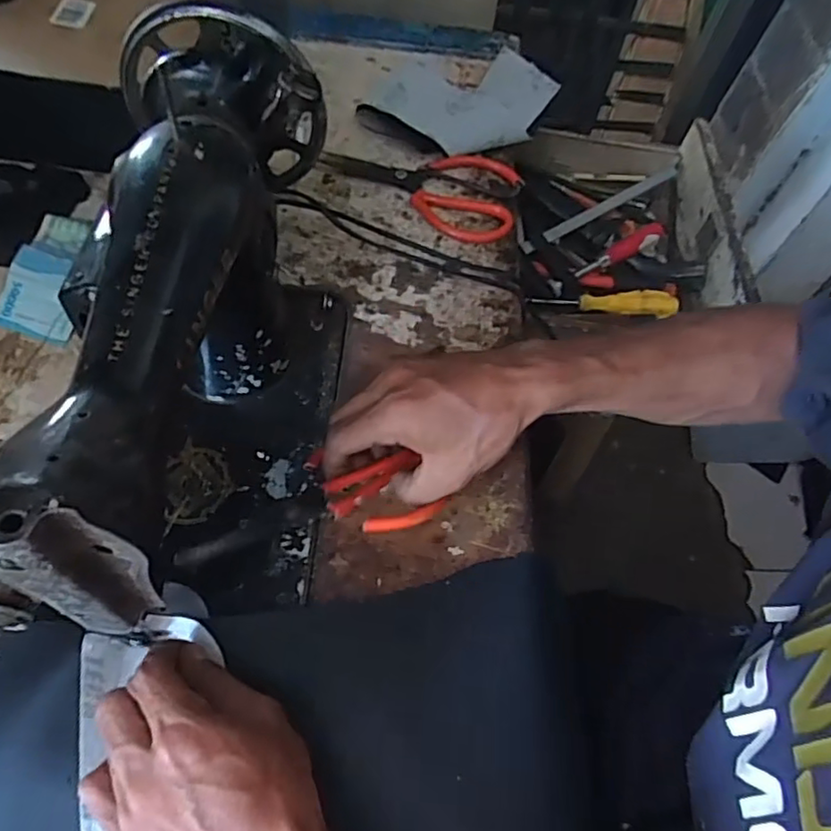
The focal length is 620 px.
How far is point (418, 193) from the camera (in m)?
0.611
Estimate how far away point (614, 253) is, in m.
0.693
